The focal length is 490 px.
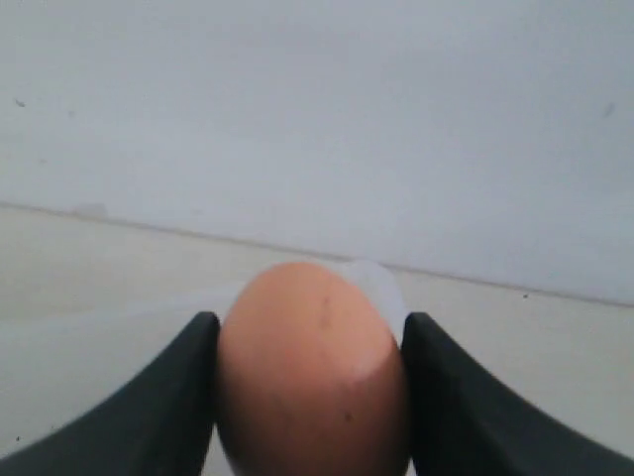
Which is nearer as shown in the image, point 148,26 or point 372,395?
point 372,395

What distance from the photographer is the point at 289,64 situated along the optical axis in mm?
175

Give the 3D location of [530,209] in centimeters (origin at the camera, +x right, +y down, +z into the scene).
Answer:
(9.4, -0.3, 21.6)

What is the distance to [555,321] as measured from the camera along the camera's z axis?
0.748ft

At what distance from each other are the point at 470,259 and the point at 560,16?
0.124m

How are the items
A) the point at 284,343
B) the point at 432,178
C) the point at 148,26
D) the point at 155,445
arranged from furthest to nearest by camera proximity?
the point at 432,178 > the point at 148,26 > the point at 284,343 > the point at 155,445

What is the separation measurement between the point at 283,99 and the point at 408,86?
0.154 ft

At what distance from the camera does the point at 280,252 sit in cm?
25.0

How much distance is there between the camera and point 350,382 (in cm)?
9.1

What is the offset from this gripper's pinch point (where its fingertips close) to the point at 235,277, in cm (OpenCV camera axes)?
(-3.9, -0.3, 11.7)

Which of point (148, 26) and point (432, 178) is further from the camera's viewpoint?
point (432, 178)

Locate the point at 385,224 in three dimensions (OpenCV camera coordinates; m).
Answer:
(0.034, 0.003, 0.236)

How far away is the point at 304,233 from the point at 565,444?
0.187 metres

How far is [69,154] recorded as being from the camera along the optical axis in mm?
225

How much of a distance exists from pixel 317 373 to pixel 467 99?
0.126 metres

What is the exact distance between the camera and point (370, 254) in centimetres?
24.8

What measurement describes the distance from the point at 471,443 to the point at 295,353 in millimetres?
34

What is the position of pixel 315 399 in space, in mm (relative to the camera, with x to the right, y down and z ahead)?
(0, 33, 88)

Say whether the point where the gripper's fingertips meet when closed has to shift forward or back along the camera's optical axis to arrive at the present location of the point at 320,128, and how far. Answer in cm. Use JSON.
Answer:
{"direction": "forward", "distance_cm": 7.5}

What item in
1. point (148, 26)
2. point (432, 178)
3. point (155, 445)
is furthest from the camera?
point (432, 178)

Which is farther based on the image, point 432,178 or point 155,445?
point 432,178

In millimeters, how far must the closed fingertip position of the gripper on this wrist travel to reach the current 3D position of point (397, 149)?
105

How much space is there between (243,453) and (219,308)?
0.135m

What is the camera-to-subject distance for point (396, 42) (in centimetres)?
16.4

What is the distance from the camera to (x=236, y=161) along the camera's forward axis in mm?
215

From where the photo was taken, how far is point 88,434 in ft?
0.226

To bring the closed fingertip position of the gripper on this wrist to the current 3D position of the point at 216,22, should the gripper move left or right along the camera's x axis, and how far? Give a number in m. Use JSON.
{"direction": "left", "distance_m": 0.033}
